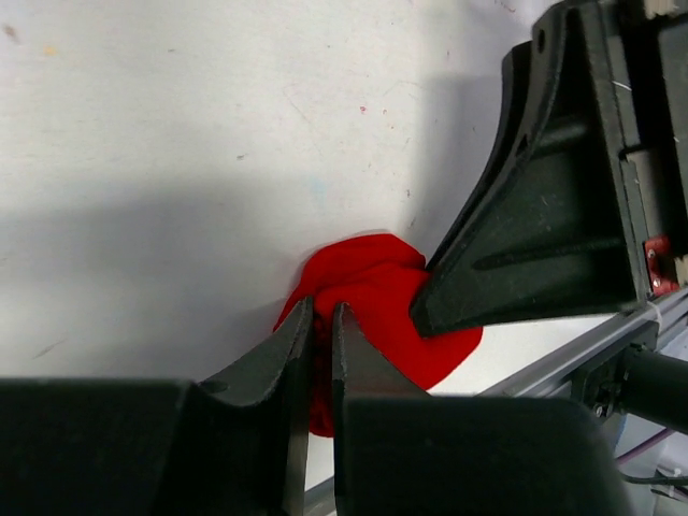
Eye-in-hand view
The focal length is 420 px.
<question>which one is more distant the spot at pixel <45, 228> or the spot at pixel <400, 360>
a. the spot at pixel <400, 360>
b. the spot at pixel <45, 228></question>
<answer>a. the spot at pixel <400, 360></answer>
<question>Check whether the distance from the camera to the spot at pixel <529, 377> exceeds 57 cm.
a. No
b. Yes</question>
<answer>a. No</answer>
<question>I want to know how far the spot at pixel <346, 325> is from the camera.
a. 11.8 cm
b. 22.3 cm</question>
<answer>a. 11.8 cm</answer>
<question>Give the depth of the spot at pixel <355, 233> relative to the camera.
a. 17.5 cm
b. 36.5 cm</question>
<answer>a. 17.5 cm</answer>
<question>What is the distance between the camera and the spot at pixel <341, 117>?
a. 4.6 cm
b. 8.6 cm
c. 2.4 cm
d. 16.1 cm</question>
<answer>d. 16.1 cm</answer>
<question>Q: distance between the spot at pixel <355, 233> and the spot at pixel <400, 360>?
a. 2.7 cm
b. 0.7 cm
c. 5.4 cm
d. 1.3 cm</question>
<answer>c. 5.4 cm</answer>
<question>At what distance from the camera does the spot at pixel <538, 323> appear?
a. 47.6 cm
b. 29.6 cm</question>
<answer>b. 29.6 cm</answer>
